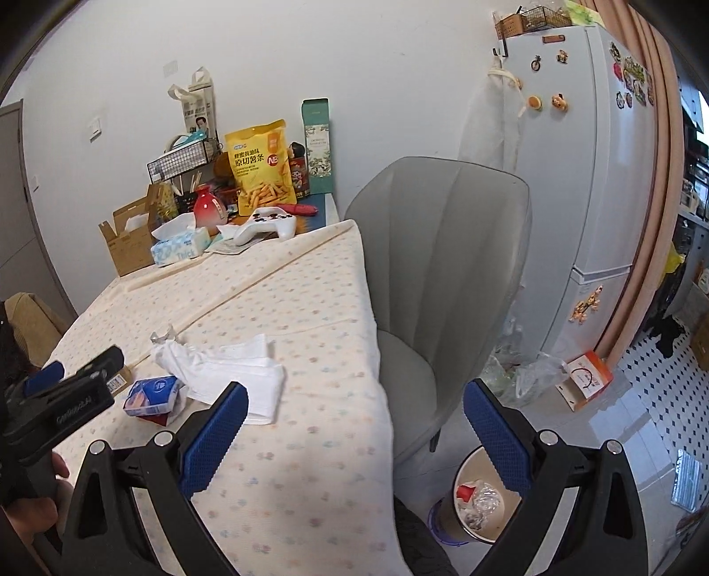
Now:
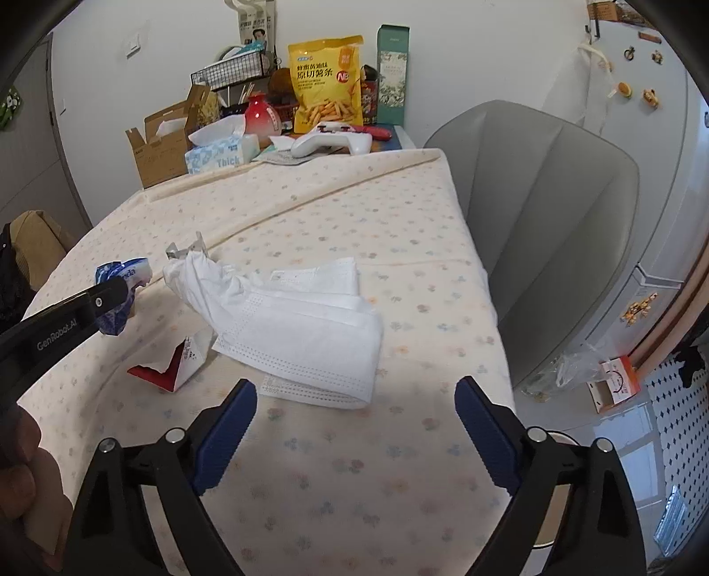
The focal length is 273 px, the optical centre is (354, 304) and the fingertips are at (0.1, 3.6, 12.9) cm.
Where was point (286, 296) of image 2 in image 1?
[227, 362]
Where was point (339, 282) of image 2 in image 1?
[257, 350]
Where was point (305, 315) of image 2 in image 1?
[237, 373]
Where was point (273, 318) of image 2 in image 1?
[219, 375]
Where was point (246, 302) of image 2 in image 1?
[204, 368]
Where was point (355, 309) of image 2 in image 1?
[266, 365]
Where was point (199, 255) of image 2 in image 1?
[173, 342]
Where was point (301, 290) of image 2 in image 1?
[236, 357]
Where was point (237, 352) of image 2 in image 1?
[201, 396]
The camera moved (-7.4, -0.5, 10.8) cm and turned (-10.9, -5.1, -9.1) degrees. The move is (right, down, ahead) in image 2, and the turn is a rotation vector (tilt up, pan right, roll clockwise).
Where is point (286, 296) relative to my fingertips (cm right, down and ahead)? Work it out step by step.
Match in image 1: (227, 362)
Lens distortion: too large to triangulate
Depth ≈ 18.2 cm
Right of the camera = (x − centre x) × depth / focal length = (286 − 354) × 18.2 / 273 = -4.5 cm
Down from the camera = (y − centre y) × depth / focal length = (296 − 304) × 18.2 / 273 = -0.5 cm
Offset = (right, down, depth) − fingertips = (-4.5, -0.5, 18.2) − (0.1, 3.6, 12.9) = (-4.6, -4.1, 5.3) cm
Would closing now pinch that exact spot? no
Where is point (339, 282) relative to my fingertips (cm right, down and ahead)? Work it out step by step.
Match in image 1: (257, 350)
Lens distortion: too large to triangulate
Depth ≈ 18.9 cm
Right of the camera = (x − centre x) × depth / focal length = (339 − 354) × 18.9 / 273 = -1.0 cm
Down from the camera = (y − centre y) × depth / focal length = (282 − 304) × 18.9 / 273 = -1.5 cm
Offset = (right, down, depth) − fingertips = (-1.0, -1.5, 18.9) − (0.1, 3.6, 12.9) = (-1.1, -5.1, 6.0) cm
Would closing now pinch that exact spot? no
